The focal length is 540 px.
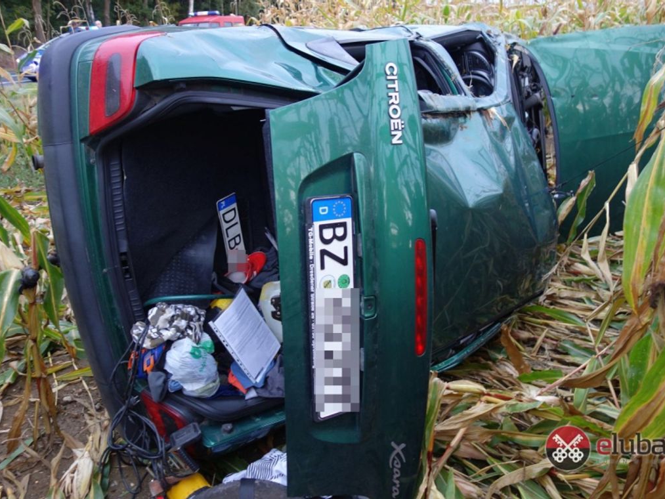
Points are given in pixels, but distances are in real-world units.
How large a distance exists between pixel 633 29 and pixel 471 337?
2.81m

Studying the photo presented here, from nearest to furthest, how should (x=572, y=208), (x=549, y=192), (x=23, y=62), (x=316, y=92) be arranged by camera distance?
1. (x=316, y=92)
2. (x=549, y=192)
3. (x=572, y=208)
4. (x=23, y=62)

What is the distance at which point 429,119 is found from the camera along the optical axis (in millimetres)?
2040

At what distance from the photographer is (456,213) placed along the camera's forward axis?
6.63 feet

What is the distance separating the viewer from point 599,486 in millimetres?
1619

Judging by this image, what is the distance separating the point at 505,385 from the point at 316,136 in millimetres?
1635

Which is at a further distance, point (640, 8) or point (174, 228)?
point (640, 8)

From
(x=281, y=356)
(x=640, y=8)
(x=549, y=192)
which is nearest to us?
(x=281, y=356)

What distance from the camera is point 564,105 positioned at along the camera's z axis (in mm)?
3302

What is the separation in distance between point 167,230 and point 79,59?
86 centimetres

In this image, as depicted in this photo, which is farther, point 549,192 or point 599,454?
point 549,192

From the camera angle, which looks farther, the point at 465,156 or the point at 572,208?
the point at 572,208

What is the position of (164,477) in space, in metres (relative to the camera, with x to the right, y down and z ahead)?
(-0.62, 0.84, 2.00)

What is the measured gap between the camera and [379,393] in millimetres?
1553

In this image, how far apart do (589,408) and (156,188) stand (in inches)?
80.8

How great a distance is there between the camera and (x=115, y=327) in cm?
196

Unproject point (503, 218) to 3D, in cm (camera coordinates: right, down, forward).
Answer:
(72, -13, 225)

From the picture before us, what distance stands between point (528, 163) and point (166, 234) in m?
1.76

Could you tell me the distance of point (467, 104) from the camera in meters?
2.34

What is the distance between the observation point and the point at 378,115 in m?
1.54

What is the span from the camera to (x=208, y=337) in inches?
85.4

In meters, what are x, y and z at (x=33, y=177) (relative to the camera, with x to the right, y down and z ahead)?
(-3.05, -0.73, 5.53)

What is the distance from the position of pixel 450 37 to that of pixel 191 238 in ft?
6.23
